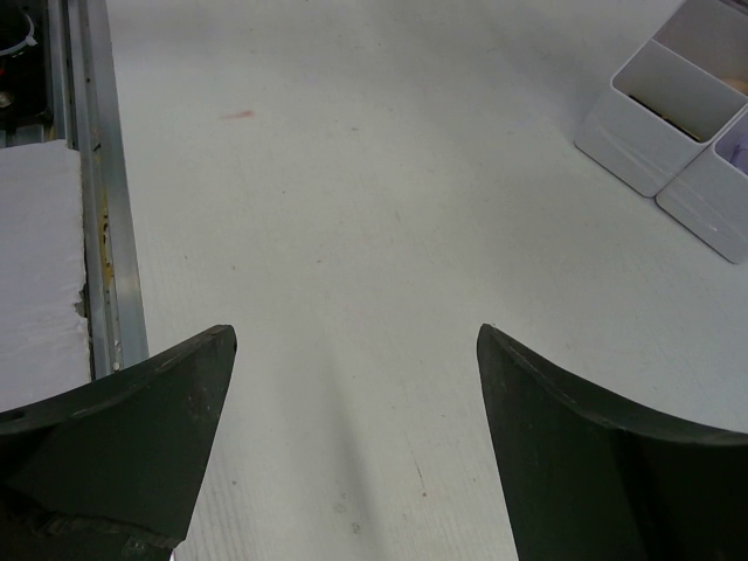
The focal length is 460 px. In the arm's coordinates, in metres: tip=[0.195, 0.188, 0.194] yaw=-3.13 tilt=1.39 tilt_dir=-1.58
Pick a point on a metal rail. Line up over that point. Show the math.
Metal rail: pixel (99, 210)
Going straight down, the gripper lands at: (334, 438)
Gap right in the picture ≈ -0.201 m
Gap up in the picture ≈ 0.174 m
Picture right, in the arm's axes = (cos(yaw), sin(yaw)) = (cos(-3.13), sin(-3.13)) = (-1.000, -0.012)
Picture up, in the arm's axes = (-sin(yaw), cos(yaw)) = (0.012, -1.000)
Move = gap right * picture right + gap up * picture up = -0.201 * (-1.000, -0.012) + 0.174 * (0.012, -1.000) = (0.203, -0.172) m
Target = tip + move = (0.195, 0.188) + (0.203, -0.172) = (0.398, 0.016) m
Length of the move = sqrt(0.203^2 + (-0.172)^2) = 0.266 m
Lined up before the move (within 0.02 m)? 0.266 >= 0.02, so no
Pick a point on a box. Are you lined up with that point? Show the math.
Box: pixel (673, 123)
Going straight down, the gripper lands at: (334, 438)
Gap right in the picture ≈ 0.283 m
Gap up in the picture ≈ 0.264 m
Picture right, in the arm's axes = (cos(yaw), sin(yaw)) = (cos(-3.13), sin(-3.13)) = (-1.000, -0.012)
Picture up, in the arm's axes = (-sin(yaw), cos(yaw)) = (0.012, -1.000)
Move = gap right * picture right + gap up * picture up = 0.283 * (-1.000, -0.012) + 0.264 * (0.012, -1.000) = (-0.280, -0.267) m
Target = tip + move = (0.195, 0.188) + (-0.280, -0.267) = (-0.085, -0.079) m
Length of the move = sqrt((-0.280)^2 + (-0.267)^2) = 0.387 m
Lined up (within 0.02 m)? 0.387 >= 0.02, so no
